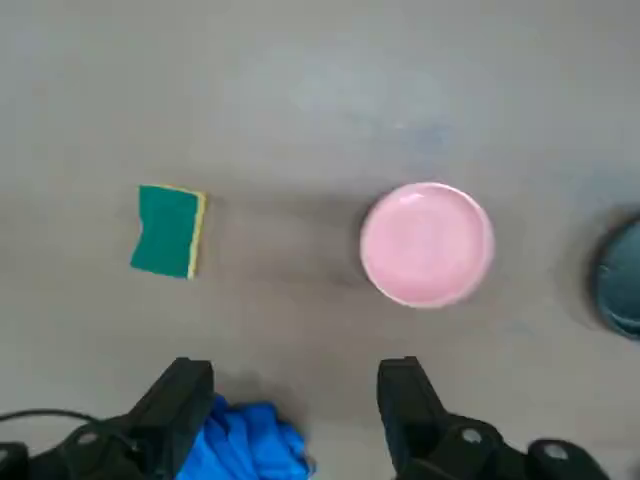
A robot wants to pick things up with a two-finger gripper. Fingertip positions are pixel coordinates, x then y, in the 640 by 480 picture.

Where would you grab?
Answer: [[138, 221], [210, 236]]

